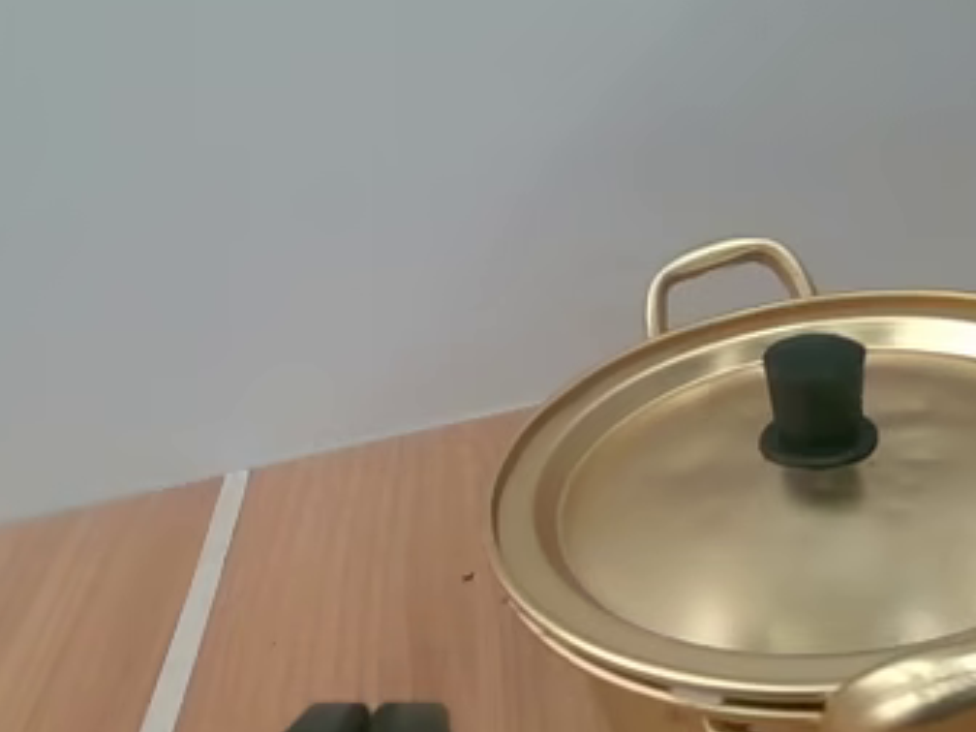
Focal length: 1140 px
### Which way should the lid be pushed to move it toward the middle of the photo, left or right?
A. right
B. left
B

### Which border of the frame, left or right, lies nearest the black knob?
A. left
B. right
B

### A puck slides from the black knob horizontally toward the right border of the image. Will it go over the image's central vertical line?
A. no
B. yes
A

